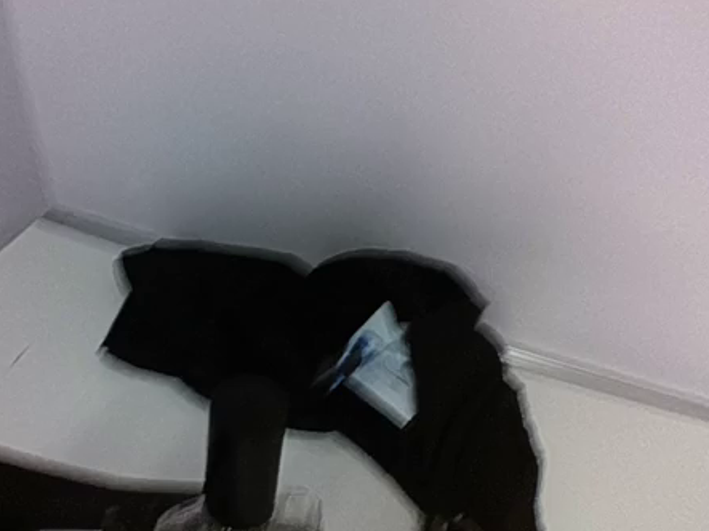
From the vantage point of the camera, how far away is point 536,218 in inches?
19.62

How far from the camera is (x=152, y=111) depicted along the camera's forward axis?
0.576 meters

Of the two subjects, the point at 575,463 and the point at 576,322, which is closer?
the point at 575,463

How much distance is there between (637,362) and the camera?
0.540 metres

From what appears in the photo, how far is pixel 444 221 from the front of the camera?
1.773 feet

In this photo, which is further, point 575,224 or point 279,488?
point 575,224

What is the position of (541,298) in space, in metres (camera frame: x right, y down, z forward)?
(0.193, 0.033, 0.546)

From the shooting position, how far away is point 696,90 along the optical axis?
0.367 metres

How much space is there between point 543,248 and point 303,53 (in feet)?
0.959

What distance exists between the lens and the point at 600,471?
1.417 ft

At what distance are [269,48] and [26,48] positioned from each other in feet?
1.043

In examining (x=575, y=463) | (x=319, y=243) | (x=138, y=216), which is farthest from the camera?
(x=138, y=216)

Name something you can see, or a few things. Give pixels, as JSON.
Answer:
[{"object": "bottle", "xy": [244, 525]}]

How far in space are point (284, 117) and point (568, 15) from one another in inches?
11.33

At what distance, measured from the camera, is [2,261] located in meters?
0.568

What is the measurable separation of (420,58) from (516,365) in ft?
0.987

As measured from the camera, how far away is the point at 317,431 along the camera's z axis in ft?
1.458

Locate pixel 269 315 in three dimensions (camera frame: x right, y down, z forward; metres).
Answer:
(-0.076, 0.045, 0.487)
